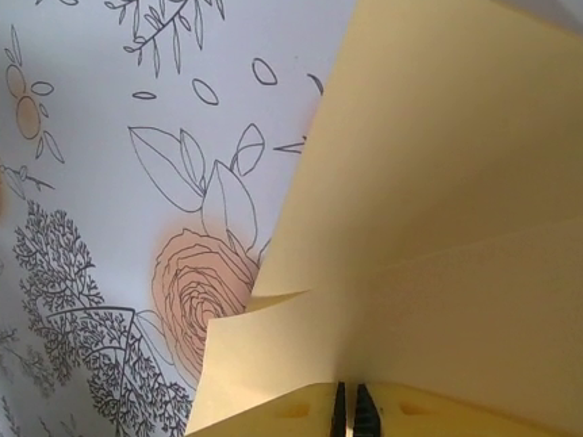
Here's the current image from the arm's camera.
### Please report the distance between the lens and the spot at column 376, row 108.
0.077 meters

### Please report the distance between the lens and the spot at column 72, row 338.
0.162 meters

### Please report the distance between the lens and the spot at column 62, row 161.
0.141 meters

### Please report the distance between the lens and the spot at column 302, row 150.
0.089 meters

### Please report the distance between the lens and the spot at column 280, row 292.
0.100 meters

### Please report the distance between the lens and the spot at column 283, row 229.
0.096 meters

